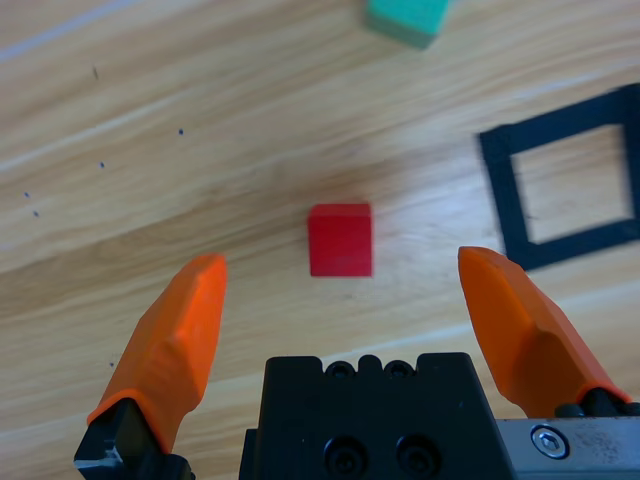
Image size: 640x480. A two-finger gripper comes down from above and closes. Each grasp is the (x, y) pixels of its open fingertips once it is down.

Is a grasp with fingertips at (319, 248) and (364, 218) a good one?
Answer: No

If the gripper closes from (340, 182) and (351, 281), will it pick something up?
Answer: Yes

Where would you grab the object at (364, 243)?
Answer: [[298, 235], [388, 232]]

